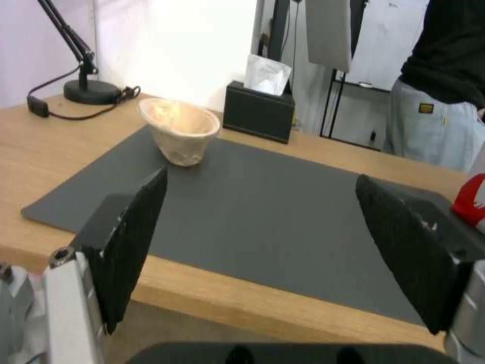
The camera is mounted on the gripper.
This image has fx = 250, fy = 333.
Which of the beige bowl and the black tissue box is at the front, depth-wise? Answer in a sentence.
The beige bowl is closer to the camera.

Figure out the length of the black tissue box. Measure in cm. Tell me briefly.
About 19.7 cm.

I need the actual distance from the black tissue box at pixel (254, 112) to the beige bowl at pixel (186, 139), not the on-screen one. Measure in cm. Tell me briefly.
Around 32.7 cm.

